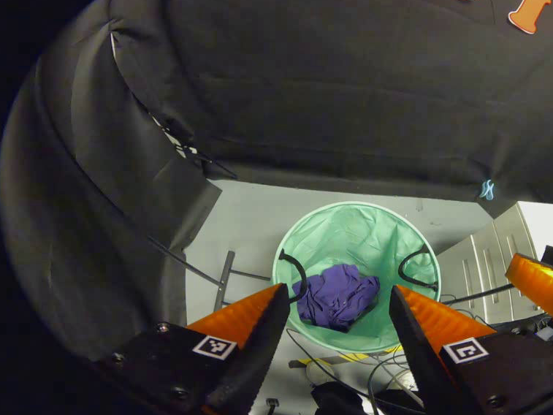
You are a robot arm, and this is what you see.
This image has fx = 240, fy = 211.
* **depth order the point at (518,188) vs the point at (212,57) - farther:** the point at (518,188)
* **lens-to-point at (241,41) distance:** 19 in
* **the point at (467,172) camera depth:** 30 in
* **depth order the point at (442,337) vs the point at (257,63) - farther:** the point at (257,63)
* **camera range to the point at (188,48):** 20 in
* **true distance the point at (467,172) to the point at (241,41):** 41 in
* **Euclidean distance the point at (257,63) to the point at (442,337):** 28 in
